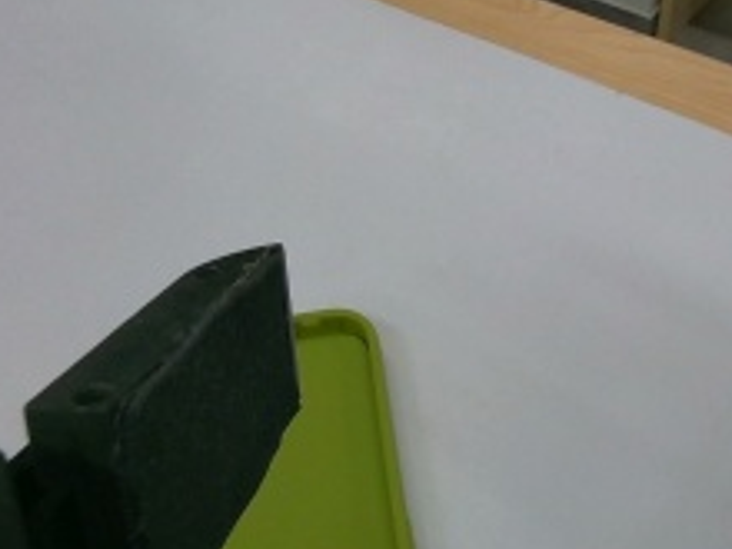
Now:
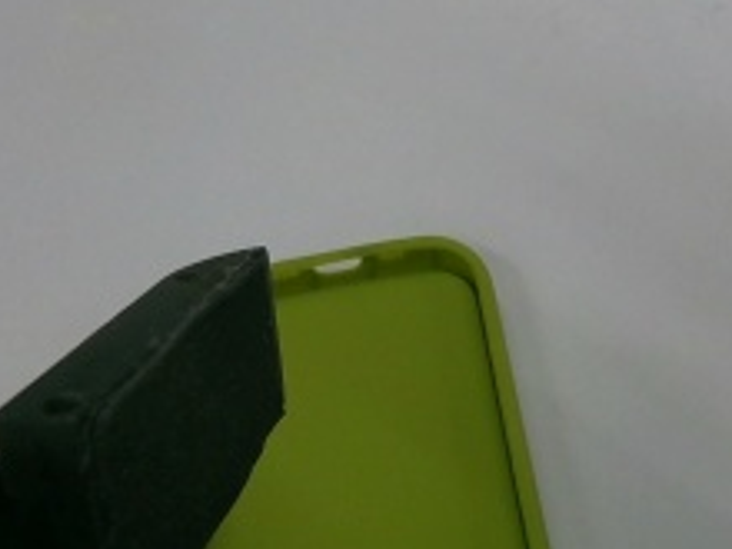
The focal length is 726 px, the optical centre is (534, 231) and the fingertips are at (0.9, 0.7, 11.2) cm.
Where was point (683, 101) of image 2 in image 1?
[528, 214]
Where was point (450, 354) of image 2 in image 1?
[347, 389]
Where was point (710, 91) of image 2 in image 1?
[548, 207]
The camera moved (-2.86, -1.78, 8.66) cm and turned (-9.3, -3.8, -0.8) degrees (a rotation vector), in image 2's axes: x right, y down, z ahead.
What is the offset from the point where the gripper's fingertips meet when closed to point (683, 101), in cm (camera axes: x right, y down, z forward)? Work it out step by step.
Same point in image 1: (528, 214)
Lens distortion: small
With the camera's turn undone = (528, 214) rotated by (9.3, 3.8, 0.8) degrees = (578, 95)
Shift in x = 578 - 683 = -105 px
Pixels from centre = 578 - 534 = 44 px
Depth = (focal length × move right - pixels from centre × move ahead) / shift = (726 × (-2.86) - 44 × 8.66) / (-105) = (-2076.36 - 381.04) / (-105) = -2457.4 / (-105) = 23.4 cm
Right of the camera = (x - centre x) × depth / focal length = (683 - 534) × 23.4 / 726 = 4.8 cm
Down from the camera = (y - centre y) × depth / focal length = (101 - 231) × 23.4 / 726 = -4.2 cm
Offset = (right, down, depth) - fingertips = (4.8, -4.2, 23.4) - (0.9, 0.7, 11.2) = (3.9, -4.9, 12.2) cm
Would the fingertips close on that exact spot? no
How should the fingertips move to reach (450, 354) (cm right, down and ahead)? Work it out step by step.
Same point in image 1: (347, 389)
Lens distortion: small
With the camera's turn undone = (347, 389) rotated by (9.3, 3.8, 0.8) degrees = (400, 265)
Shift in y = 265 - 354 = -89 px
Pixels from centre = 265 - 231 = 34 px
Depth = (focal length × move down - pixels from centre × move ahead) / shift = (726 × (-1.78) - 34 × 8.66) / (-89) = (-1292.28 - 294.44) / (-89) = -1586.72 / (-89) = 17.8 cm
Right of the camera = (x - centre x) × depth / focal length = (450 - 534) × 17.8 / 726 = -2.1 cm
Down from the camera = (y - centre y) × depth / focal length = (354 - 231) × 17.8 / 726 = 3.0 cm
Offset = (right, down, depth) - fingertips = (-2.1, 3.0, 17.8) - (0.9, 0.7, 11.2) = (-3.0, 2.3, 6.6) cm
Would the fingertips close on that exact spot? no
